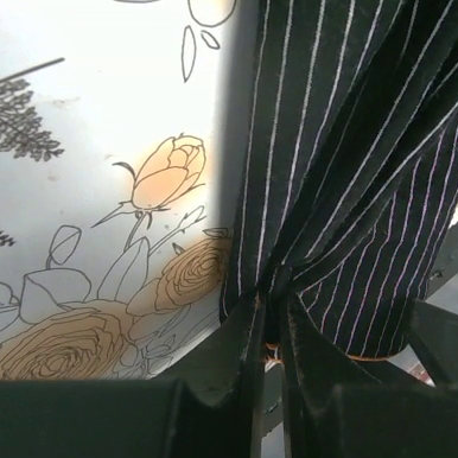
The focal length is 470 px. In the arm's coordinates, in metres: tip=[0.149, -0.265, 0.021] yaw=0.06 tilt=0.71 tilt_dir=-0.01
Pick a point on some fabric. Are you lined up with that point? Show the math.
Fabric: at (392, 50)
Where the gripper would land if lowered straight down: (251, 277)
Gap right in the picture ≈ 0.036 m
Gap up in the picture ≈ 0.072 m
Picture right, in the arm's axes = (cos(yaw), sin(yaw)) = (cos(0.06), sin(0.06)) = (0.998, 0.060)
Picture up, in the arm's axes = (-sin(yaw), cos(yaw)) = (-0.060, 0.998)
Move = gap right * picture right + gap up * picture up = 0.036 * (0.998, 0.060) + 0.072 * (-0.060, 0.998) = (0.032, 0.074) m
Target = tip + move = (0.149, -0.265) + (0.032, 0.074) = (0.181, -0.191) m
Length of the move = sqrt(0.032^2 + 0.074^2) = 0.081 m
Lined up (within 0.02 m)? 0.081 >= 0.02, so no
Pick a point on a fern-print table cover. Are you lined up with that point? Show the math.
Fern-print table cover: at (69, 190)
Where the gripper would land if lowered straight down: (251, 277)
Gap right in the picture ≈ -0.039 m
Gap up in the picture ≈ 0.069 m
Picture right, in the arm's axes = (cos(yaw), sin(yaw)) = (cos(0.06), sin(0.06)) = (0.998, 0.060)
Picture up, in the arm's axes = (-sin(yaw), cos(yaw)) = (-0.060, 0.998)
Move = gap right * picture right + gap up * picture up = -0.039 * (0.998, 0.060) + 0.069 * (-0.060, 0.998) = (-0.043, 0.067) m
Target = tip + move = (0.149, -0.265) + (-0.043, 0.067) = (0.106, -0.198) m
Length of the move = sqrt((-0.043)^2 + 0.067^2) = 0.080 m
Lined up (within 0.02 m)? 0.080 >= 0.02, so no
